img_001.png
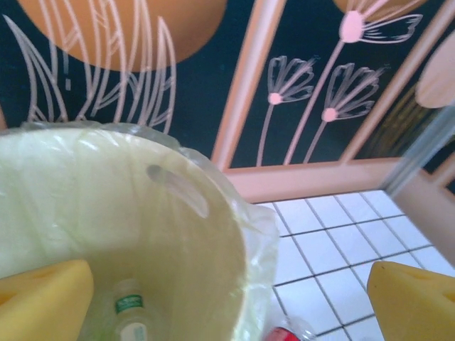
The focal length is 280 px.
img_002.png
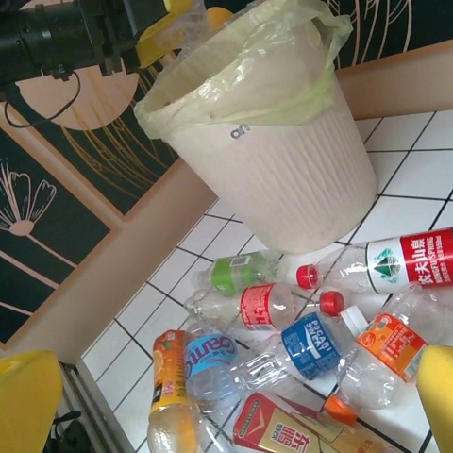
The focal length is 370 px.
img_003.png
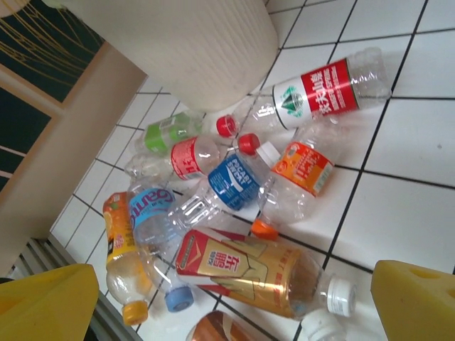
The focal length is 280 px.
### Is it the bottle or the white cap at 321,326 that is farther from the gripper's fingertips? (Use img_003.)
The bottle.

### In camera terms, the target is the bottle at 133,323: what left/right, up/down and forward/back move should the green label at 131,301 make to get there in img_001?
Right: 9 mm, down: 21 mm, back: 22 mm.

